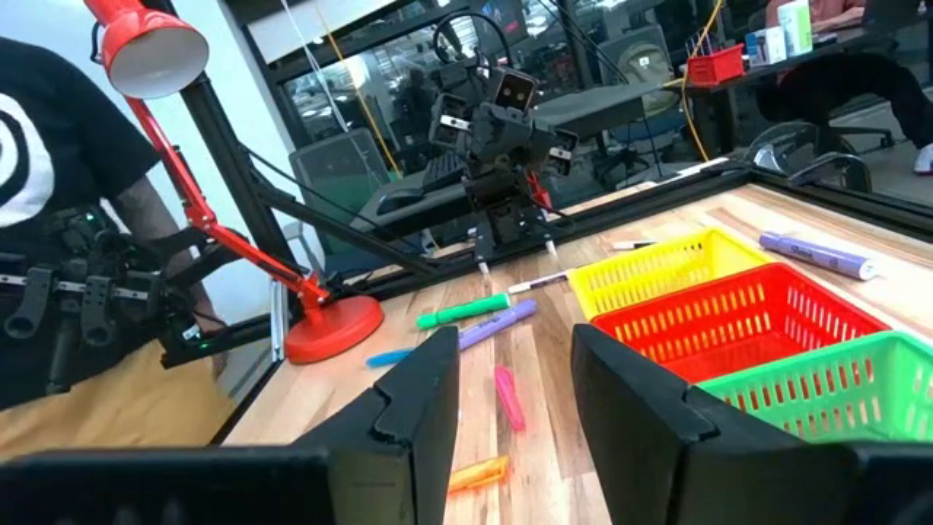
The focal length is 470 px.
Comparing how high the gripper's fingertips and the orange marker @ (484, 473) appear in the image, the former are higher.
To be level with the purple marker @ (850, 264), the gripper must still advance 27.8 centimetres.
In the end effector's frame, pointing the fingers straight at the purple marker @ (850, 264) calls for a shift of 31.0 centimetres right and 8.7 centimetres down.
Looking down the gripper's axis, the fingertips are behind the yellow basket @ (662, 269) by 34.3 centimetres.
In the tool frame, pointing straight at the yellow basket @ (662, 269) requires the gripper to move down.
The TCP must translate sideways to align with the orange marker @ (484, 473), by 0.4 centimetres left.
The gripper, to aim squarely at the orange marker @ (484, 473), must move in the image down.
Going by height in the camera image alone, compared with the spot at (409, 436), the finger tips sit higher.
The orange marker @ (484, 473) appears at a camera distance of 33.6 centimetres.
